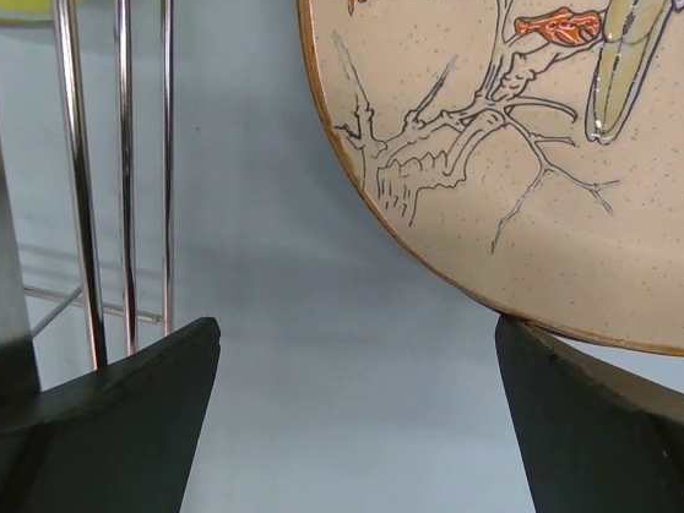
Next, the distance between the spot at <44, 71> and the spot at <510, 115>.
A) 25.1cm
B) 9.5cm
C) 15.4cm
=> C
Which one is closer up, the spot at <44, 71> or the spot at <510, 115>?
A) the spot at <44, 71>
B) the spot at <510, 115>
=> B
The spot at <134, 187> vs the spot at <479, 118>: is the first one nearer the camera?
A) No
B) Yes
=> A
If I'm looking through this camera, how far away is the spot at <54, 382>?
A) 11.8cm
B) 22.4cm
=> B
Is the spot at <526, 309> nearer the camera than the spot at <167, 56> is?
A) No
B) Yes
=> B
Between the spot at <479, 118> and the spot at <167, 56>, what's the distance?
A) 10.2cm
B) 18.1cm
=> A
